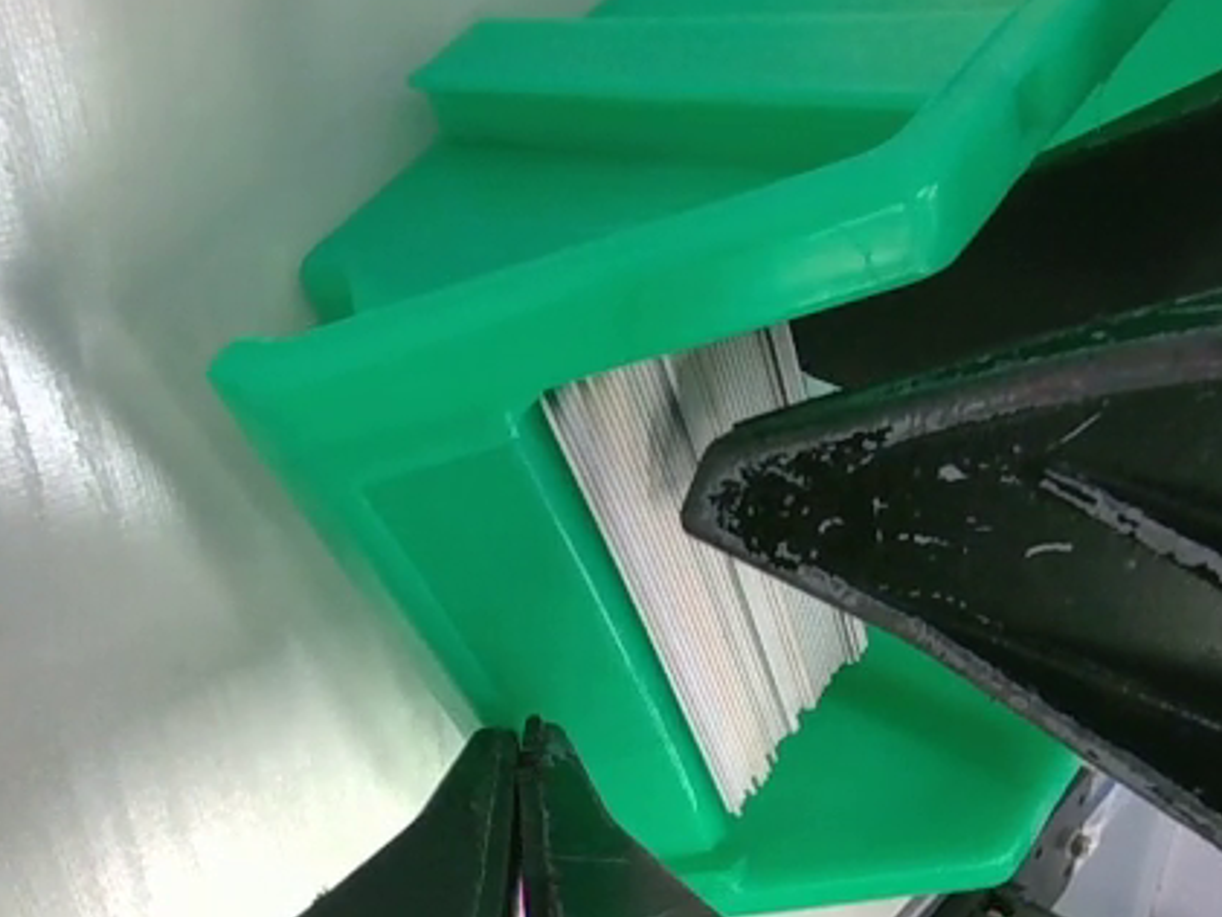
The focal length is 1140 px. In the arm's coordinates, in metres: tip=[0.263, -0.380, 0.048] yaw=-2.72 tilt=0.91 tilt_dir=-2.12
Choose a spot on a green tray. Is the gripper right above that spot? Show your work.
Green tray: at (782, 126)
Spot straight below the gripper: (360, 673)
Offset right in the image ≈ 0.007 m
Offset up in the image ≈ 0.076 m
Image right, in the arm's axes = (cos(yaw), sin(yaw)) = (cos(-2.72), sin(-2.72)) = (-0.912, -0.409)
Image up, in the arm's axes = (-sin(yaw), cos(yaw)) = (0.409, -0.912)
Move = offset right * image right + offset up * image up = 0.007 * (-0.912, -0.409) + 0.076 * (0.409, -0.912) = (0.025, -0.072) m
New position = tip + move = (0.263, -0.380) + (0.025, -0.072) = (0.288, -0.452) m
Length of the move = sqrt(0.025^2 + (-0.072)^2) = 0.076 m
Lined up (within 0.02 m)? 0.076 >= 0.02, so no
